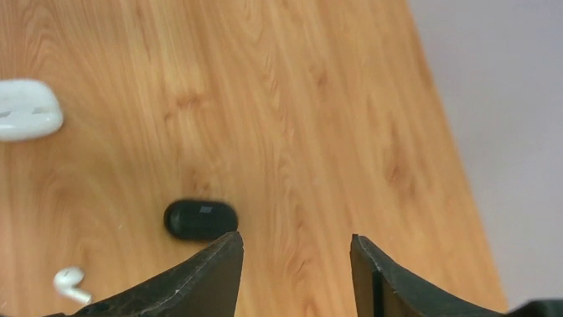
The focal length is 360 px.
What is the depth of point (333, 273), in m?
0.403
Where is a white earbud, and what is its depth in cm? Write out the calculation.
Position in the image: (69, 277)
Edges: (65, 269), (76, 301)
Apparent span = √((76 - 65)² + (301 - 269)²) = 34 px
True span ≈ 2.6 cm
Depth = focal length · true span / apparent span = 360 · 2.6 / 34 = 27.5 cm
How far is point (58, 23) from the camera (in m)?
0.319
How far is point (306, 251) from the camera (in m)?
0.392
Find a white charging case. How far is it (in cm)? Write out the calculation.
Position in the image: (15, 109)
Edges: (12, 80), (18, 140)
Apparent span = √((18 - 12)² + (140 - 80)²) = 60 px
True span ≈ 4.6 cm
Depth = focal length · true span / apparent span = 360 · 4.6 / 60 = 27.6 cm
